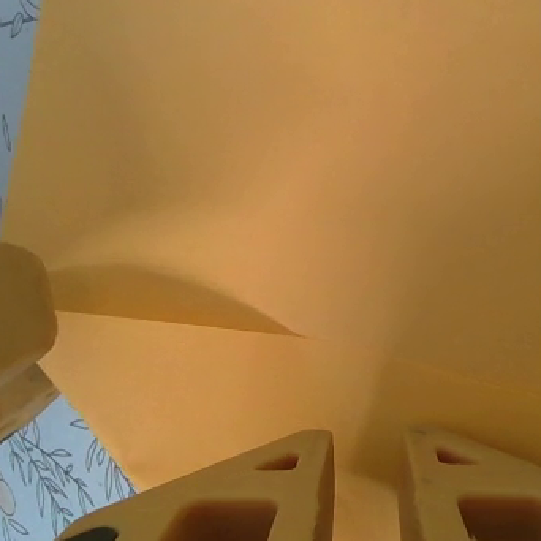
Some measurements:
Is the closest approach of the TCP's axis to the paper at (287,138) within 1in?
no
